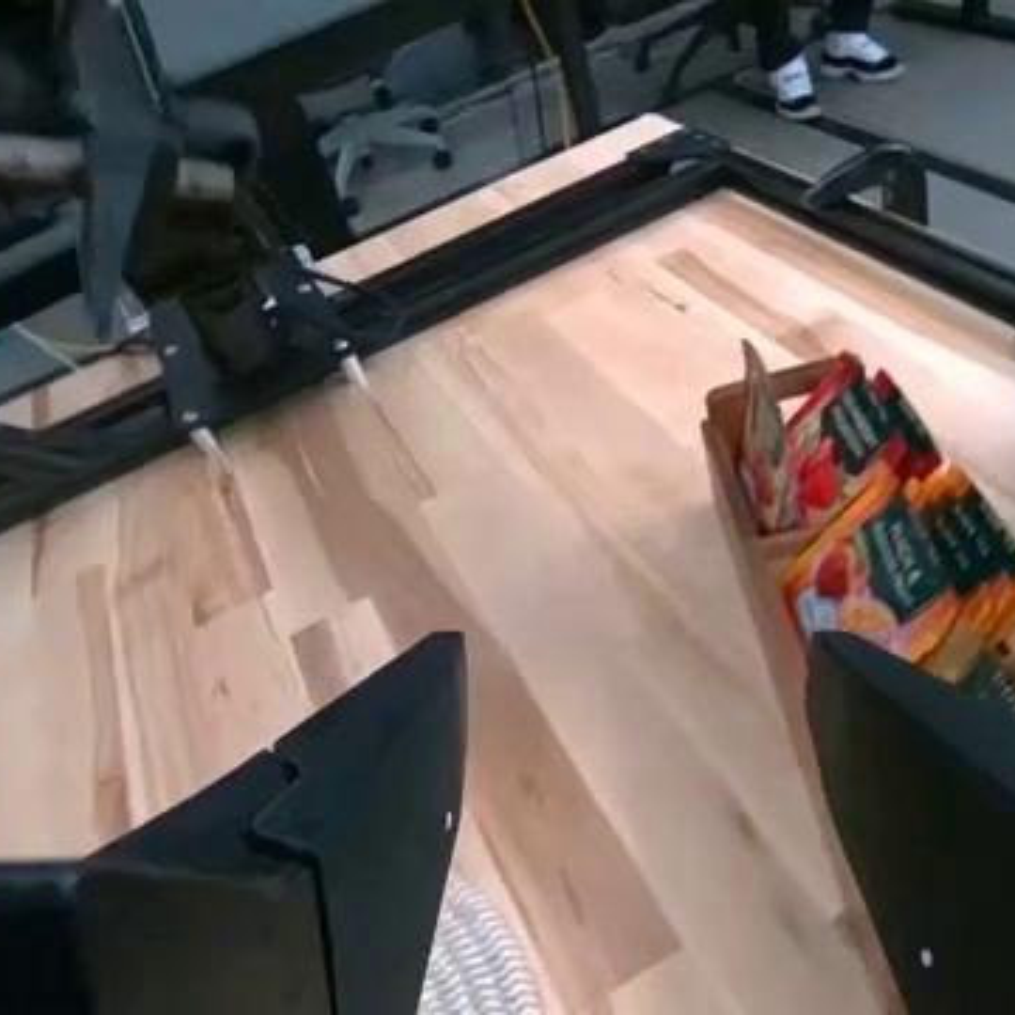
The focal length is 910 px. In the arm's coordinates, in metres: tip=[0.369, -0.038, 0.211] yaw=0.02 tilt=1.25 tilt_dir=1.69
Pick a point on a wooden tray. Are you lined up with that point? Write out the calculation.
Wooden tray: at (742, 449)
Where the gripper would land if it went straight down: below the picture
Error right in the picture: about 0.019 m
Error up in the picture: about 0.251 m
Picture right, in the arm's axes = (cos(yaw), sin(yaw)) = (cos(0.02), sin(0.02)) = (1.000, 0.020)
Picture up, in the arm's axes = (-sin(yaw), cos(yaw)) = (-0.020, 1.000)
Move = error right * picture right + error up * picture up = 0.019 * (1.000, 0.020) + 0.251 * (-0.020, 1.000) = (0.014, 0.251) m
Goal = tip + move = (0.369, -0.038) + (0.014, 0.251) = (0.383, 0.213) m
Length of the move = sqrt(0.014^2 + 0.251^2) = 0.251 m
Lined up (within 0.02 m)? 0.251 >= 0.02, so no
